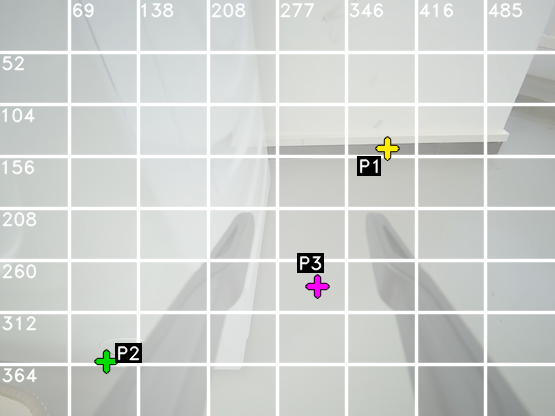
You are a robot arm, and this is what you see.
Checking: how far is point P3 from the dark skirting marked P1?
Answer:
495 millimetres
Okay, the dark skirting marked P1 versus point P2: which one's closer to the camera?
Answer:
Point P2
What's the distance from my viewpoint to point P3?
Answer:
542 millimetres
